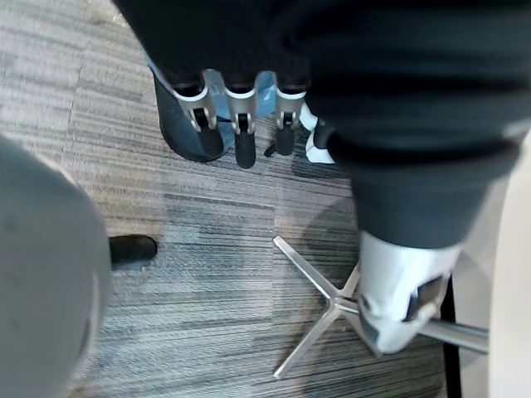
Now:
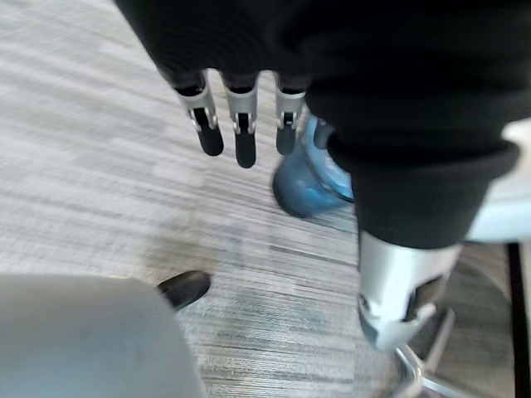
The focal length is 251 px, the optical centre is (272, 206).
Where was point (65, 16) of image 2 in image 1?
out of view
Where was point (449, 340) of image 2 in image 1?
hidden
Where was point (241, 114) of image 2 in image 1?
on the gripper
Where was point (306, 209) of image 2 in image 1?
[193, 145]
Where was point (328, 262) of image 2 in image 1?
[237, 205]
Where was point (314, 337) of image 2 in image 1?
[225, 282]
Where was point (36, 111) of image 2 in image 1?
out of view
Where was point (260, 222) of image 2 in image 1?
[147, 168]
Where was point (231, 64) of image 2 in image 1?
on the gripper
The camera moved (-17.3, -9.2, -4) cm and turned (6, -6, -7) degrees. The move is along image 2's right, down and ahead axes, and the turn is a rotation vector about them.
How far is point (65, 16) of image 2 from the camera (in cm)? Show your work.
Same point in image 1: out of view, so can't triangulate
Estimated depth ≈ 57.9 cm
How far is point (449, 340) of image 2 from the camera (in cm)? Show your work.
Same point in image 1: hidden, so can't triangulate
Estimated depth ≈ 72.6 cm
